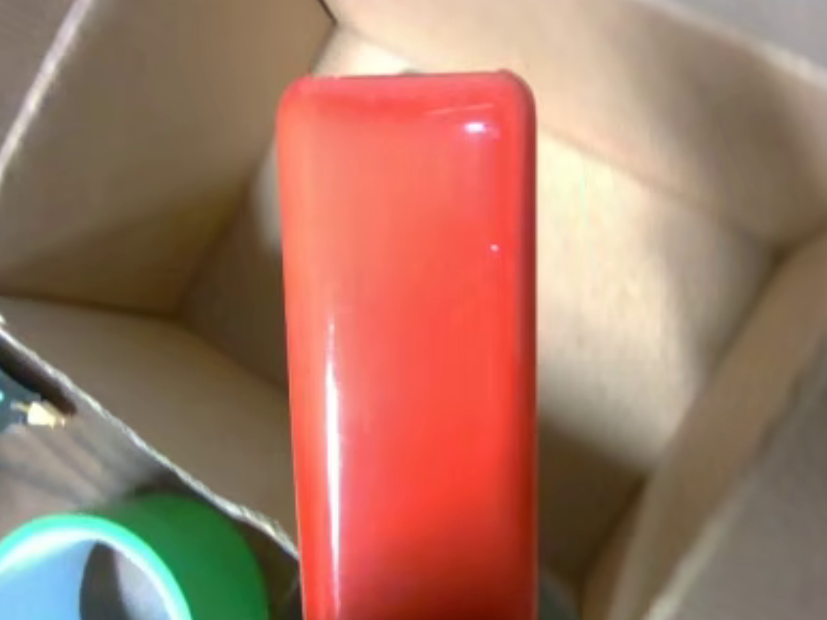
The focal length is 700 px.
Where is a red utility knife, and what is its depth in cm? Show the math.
Location: (403, 146)
Edge pixels: (291, 417), (533, 415)
Size in the image = √((533 - 291)² + (417 - 415)²) = 242 px
Actual size ≈ 2.2 cm
Depth = focal length × actual size / size in the image = 700 × 2.2 / 242 = 6.4 cm
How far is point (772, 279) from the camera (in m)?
0.225
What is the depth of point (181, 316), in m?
0.270
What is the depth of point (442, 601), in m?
0.063
